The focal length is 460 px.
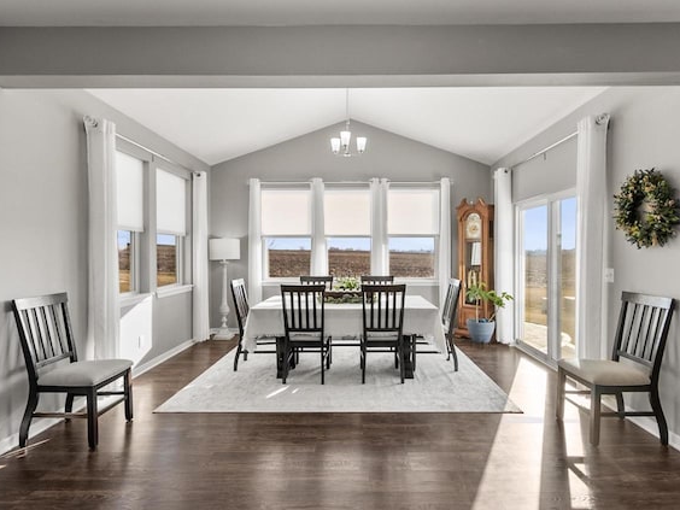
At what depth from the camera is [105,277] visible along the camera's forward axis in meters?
3.86

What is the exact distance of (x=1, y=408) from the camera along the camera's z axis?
9.88 ft

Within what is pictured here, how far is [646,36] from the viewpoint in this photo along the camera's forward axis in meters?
2.68

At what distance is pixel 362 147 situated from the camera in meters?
5.01

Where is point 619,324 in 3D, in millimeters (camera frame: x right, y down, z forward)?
(2072, 519, 3333)

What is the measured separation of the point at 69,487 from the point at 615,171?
14.2 ft

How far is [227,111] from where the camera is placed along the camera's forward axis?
17.2 feet

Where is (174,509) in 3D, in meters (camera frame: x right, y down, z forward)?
(-0.83, 1.28, 2.32)

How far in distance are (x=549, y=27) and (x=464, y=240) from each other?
163 inches

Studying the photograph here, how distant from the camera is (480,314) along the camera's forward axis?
6.43 meters

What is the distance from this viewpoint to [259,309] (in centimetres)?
438

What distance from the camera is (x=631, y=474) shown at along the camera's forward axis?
8.50 feet

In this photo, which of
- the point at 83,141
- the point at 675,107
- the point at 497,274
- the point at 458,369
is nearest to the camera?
the point at 675,107

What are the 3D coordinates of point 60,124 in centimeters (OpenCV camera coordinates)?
(-217, -101, 362)

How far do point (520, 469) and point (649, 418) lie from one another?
1281 mm

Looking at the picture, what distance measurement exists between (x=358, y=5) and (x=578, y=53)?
1344 millimetres

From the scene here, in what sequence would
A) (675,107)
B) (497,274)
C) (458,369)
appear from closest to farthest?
1. (675,107)
2. (458,369)
3. (497,274)

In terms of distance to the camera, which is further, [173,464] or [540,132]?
[540,132]

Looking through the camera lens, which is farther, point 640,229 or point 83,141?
point 83,141

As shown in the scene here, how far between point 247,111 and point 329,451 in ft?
13.0

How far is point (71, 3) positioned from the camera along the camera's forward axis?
2.57m

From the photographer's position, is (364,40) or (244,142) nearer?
(364,40)

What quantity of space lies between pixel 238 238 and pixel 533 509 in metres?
5.61
